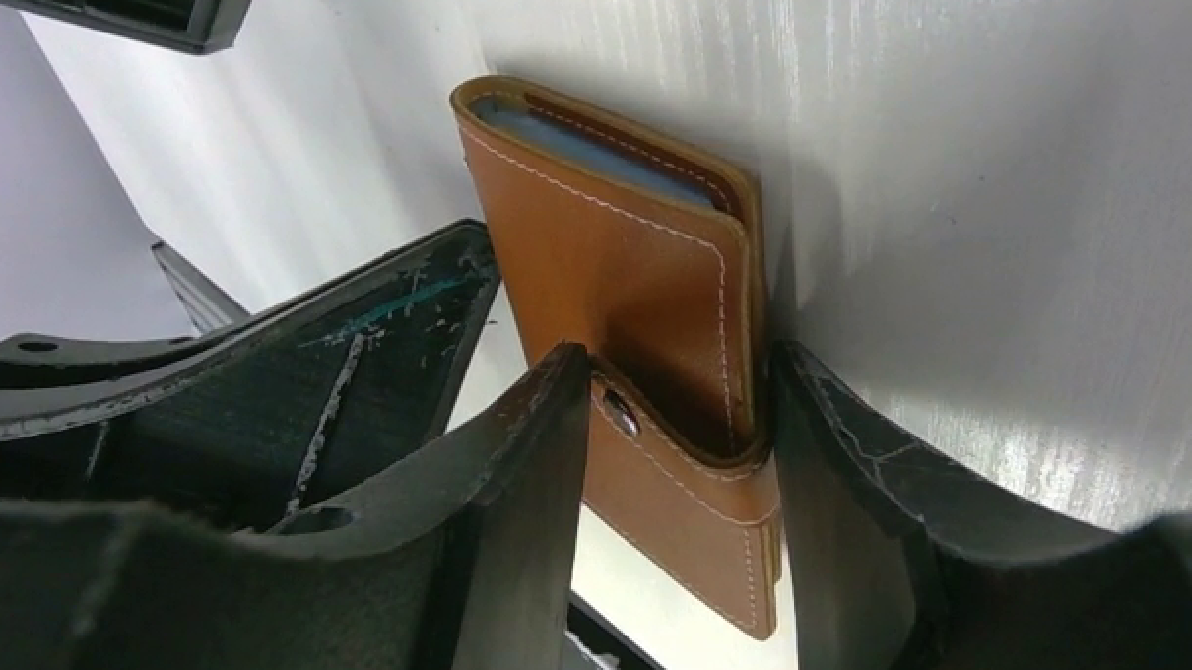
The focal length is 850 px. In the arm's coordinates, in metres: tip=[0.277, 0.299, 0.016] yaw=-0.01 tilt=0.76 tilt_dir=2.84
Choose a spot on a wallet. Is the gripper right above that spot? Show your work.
Wallet: at (625, 217)
Spot straight below the gripper: (678, 357)
Offset right in the picture: about -0.009 m
Offset up in the picture: about 0.027 m
Picture right, in the arm's axes = (cos(yaw), sin(yaw)) = (cos(-0.01), sin(-0.01)) = (1.000, -0.010)
Picture up, in the arm's axes = (-sin(yaw), cos(yaw)) = (0.010, 1.000)
Move = offset right * picture right + offset up * picture up = -0.009 * (1.000, -0.010) + 0.027 * (0.010, 1.000) = (-0.009, 0.027) m
New position = tip + move = (0.277, 0.299) + (-0.009, 0.027) = (0.268, 0.326) m
Length of the move = sqrt((-0.009)^2 + 0.027^2) = 0.028 m
Lined up (within 0.02 m)? 0.028 >= 0.02, so no
